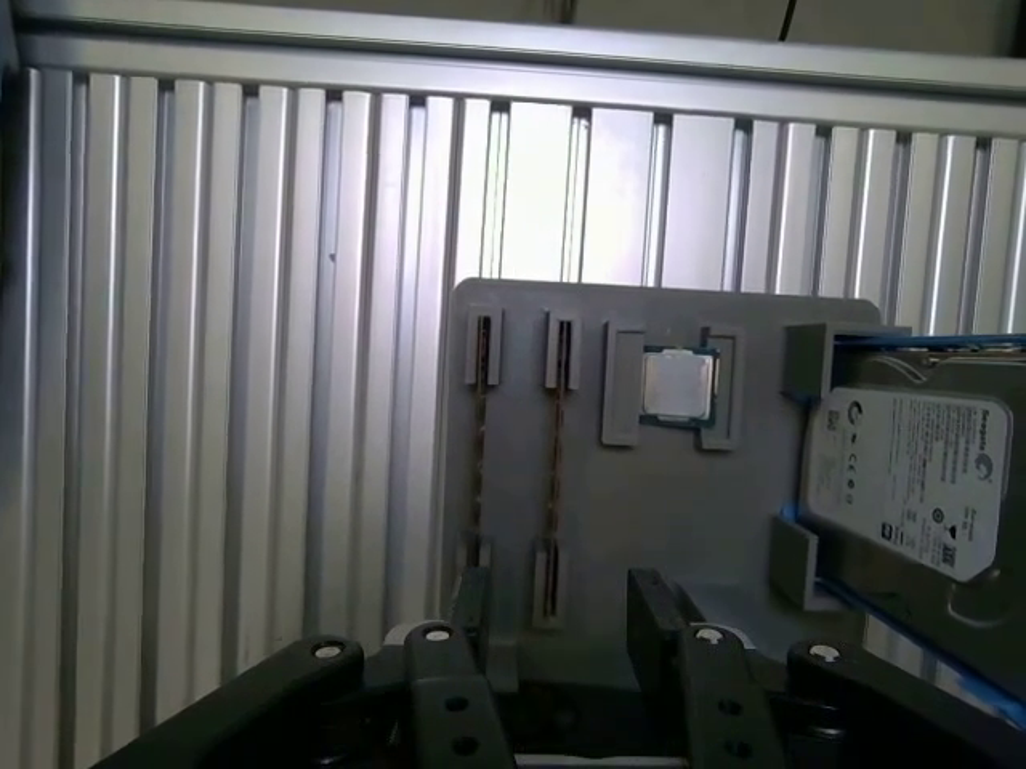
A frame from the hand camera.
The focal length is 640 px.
The breadth of the square silver processor is about 3 cm.
Between the hard drive and the square silver processor, the greater distance from the camera belongs to the square silver processor.
The vector from the square silver processor at pixel x=678, y=375 to the hard drive at pixel x=914, y=476 has a length of 10 cm.
